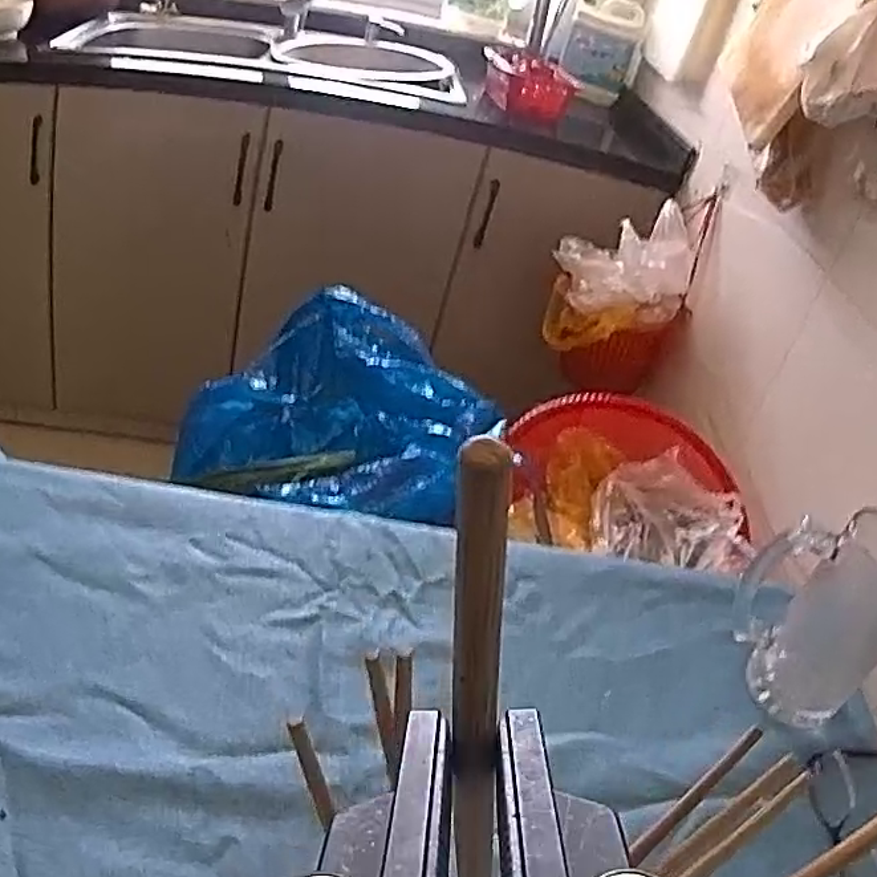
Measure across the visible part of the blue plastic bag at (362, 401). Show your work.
Real span ≈ 28.7 cm
Edges: (224, 378), (499, 425)
Apparent span = √((499 − 224)² + (425 − 378)²) = 279 px
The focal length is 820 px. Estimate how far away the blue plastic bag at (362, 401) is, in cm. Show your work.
Distance = focal length × real span / apparent span = 820 × 28.7 / 279 = 84.4 cm
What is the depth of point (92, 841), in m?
0.354
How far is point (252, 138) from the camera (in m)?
1.186
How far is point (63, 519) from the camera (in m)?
0.494
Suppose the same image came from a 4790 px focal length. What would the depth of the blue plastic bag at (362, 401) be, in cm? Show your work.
Distance = focal length × real span / apparent span = 4790 × 28.7 / 279 = 492.7 cm
